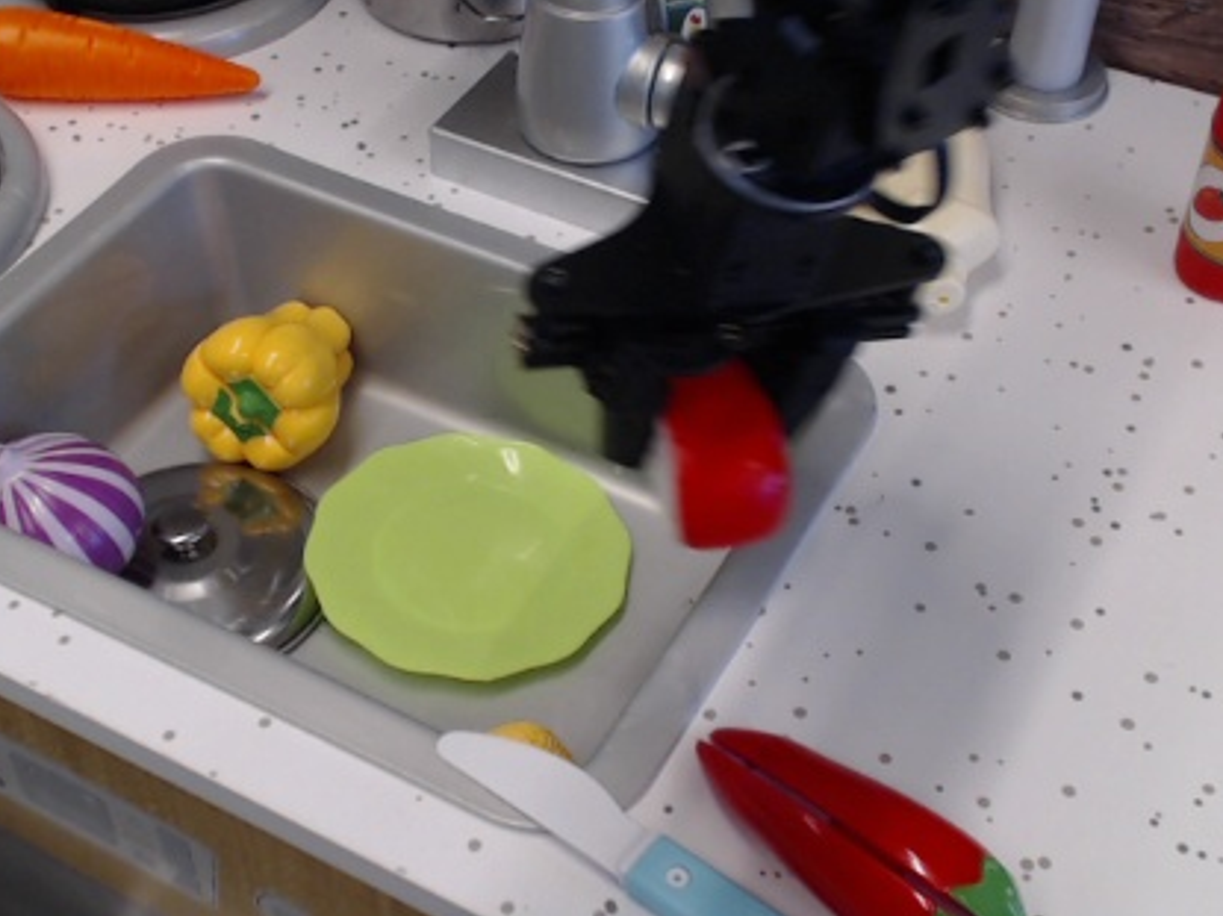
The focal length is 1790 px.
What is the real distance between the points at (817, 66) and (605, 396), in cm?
10.9
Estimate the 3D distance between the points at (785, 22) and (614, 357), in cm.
9.7
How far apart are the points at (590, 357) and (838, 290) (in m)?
0.06
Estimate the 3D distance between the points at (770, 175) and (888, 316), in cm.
8.1
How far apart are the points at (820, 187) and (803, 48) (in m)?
0.03
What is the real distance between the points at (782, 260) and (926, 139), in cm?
4.7
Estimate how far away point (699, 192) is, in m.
0.40
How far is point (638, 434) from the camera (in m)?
0.44
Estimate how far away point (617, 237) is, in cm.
41.1
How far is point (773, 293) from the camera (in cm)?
40.4
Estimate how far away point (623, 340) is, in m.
0.41
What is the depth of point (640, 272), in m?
0.41
